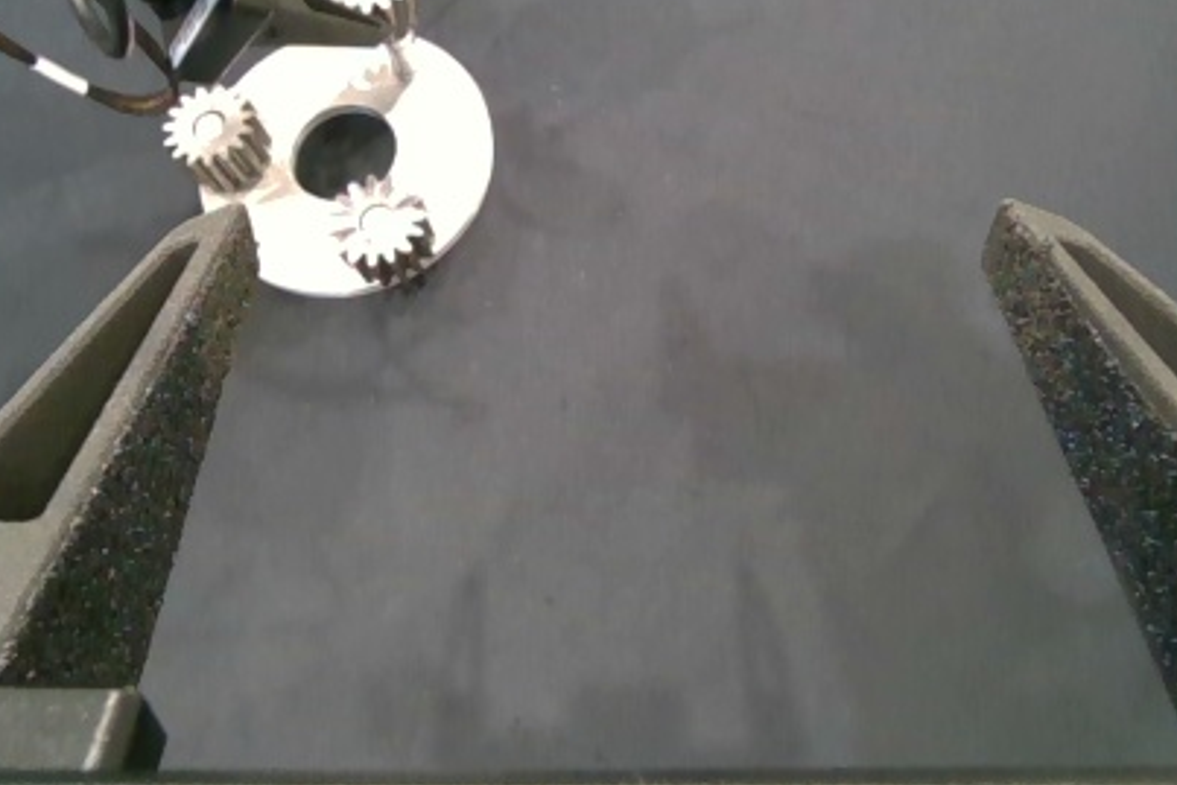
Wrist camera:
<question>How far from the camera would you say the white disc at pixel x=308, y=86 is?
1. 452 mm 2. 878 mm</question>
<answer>1. 452 mm</answer>
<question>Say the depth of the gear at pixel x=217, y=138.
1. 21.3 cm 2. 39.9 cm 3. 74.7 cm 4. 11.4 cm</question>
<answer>2. 39.9 cm</answer>
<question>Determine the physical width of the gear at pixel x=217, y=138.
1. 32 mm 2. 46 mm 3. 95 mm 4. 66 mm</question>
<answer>2. 46 mm</answer>
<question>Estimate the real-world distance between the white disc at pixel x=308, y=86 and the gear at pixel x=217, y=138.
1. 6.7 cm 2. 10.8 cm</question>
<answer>1. 6.7 cm</answer>
